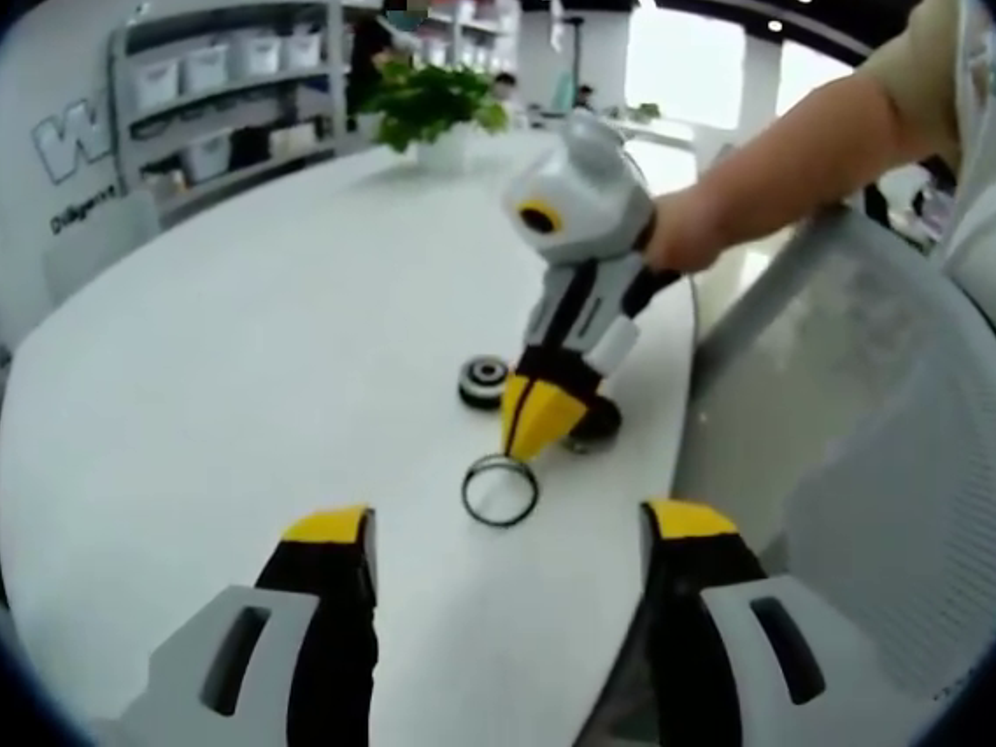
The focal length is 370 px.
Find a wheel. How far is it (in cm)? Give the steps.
Position in the image: (481, 383)
Opposite edges: (476, 407), (487, 355)
Span in pixels = sqrt((487 - 476)^2 + (407 - 355)^2) = 53 px
True span ≈ 3.9 cm
Distance from the camera = focal length * true span / span in pixels = 370 * 3.9 / 53 = 27.2 cm
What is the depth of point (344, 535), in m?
0.08
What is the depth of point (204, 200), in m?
1.76
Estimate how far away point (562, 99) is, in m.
1.77
